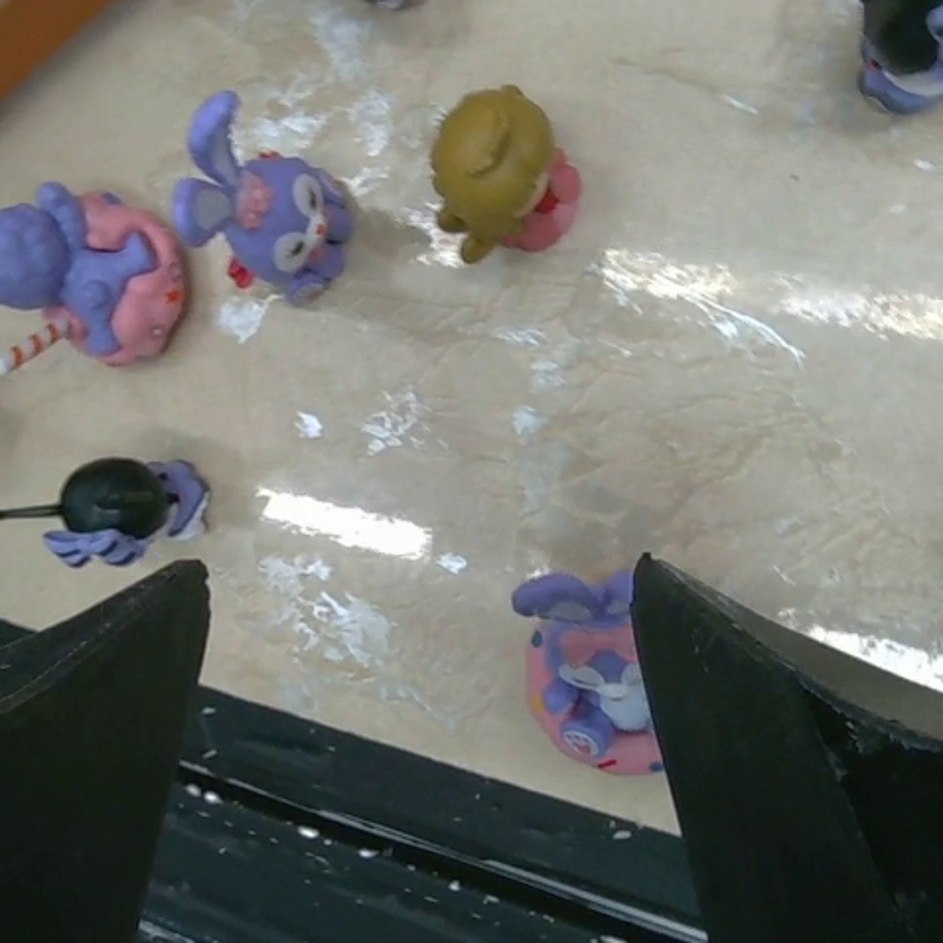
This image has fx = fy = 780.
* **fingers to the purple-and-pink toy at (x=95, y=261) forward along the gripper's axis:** 14.3 cm.
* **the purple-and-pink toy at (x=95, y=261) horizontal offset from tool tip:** Left: 11.0 cm.
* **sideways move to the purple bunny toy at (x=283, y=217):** Left: 3.9 cm.
